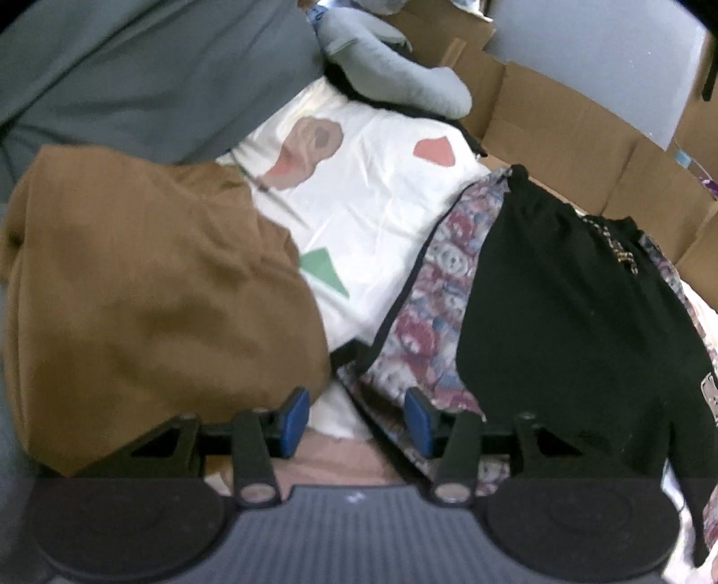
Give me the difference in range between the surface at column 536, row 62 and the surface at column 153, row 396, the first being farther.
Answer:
12.1 inches.
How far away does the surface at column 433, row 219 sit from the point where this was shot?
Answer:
14.0 inches.
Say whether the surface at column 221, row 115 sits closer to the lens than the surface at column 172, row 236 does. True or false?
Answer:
False.
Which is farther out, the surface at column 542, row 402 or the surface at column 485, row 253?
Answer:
The surface at column 485, row 253.
